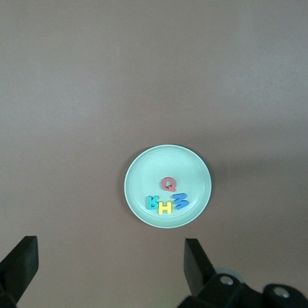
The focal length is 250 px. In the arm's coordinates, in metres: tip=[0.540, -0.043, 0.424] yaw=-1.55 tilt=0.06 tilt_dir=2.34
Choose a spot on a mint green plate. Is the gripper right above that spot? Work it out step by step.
Mint green plate: pixel (155, 166)
Going straight down, the gripper lands at: (132, 158)
Gap right in the picture ≈ 0.054 m
Gap up in the picture ≈ -0.018 m
Picture right, in the arm's axes = (cos(yaw), sin(yaw)) = (cos(-1.55), sin(-1.55)) = (0.021, -1.000)
Picture up, in the arm's axes = (-sin(yaw), cos(yaw)) = (1.000, 0.021)
Move = gap right * picture right + gap up * picture up = 0.054 * (0.021, -1.000) + (-0.018) * (1.000, 0.021) = (-0.017, -0.054) m
New position = tip + move = (0.540, -0.043) + (-0.017, -0.054) = (0.523, -0.097) m
Length of the move = sqrt((-0.017)^2 + (-0.054)^2) = 0.057 m
Lined up (within 0.02 m)? 0.057 >= 0.02, so no
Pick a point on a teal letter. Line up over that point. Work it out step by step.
Teal letter: pixel (153, 203)
Going straight down, the gripper lands at: (132, 158)
Gap right in the picture ≈ 0.050 m
Gap up in the picture ≈ -0.109 m
Picture right, in the arm's axes = (cos(yaw), sin(yaw)) = (cos(-1.55), sin(-1.55)) = (0.021, -1.000)
Picture up, in the arm's axes = (-sin(yaw), cos(yaw)) = (1.000, 0.021)
Move = gap right * picture right + gap up * picture up = 0.050 * (0.021, -1.000) + (-0.109) * (1.000, 0.021) = (-0.108, -0.052) m
New position = tip + move = (0.540, -0.043) + (-0.108, -0.052) = (0.432, -0.095) m
Length of the move = sqrt((-0.108)^2 + (-0.052)^2) = 0.120 m
Lined up before the move (within 0.02 m)? 0.120 >= 0.02, so no
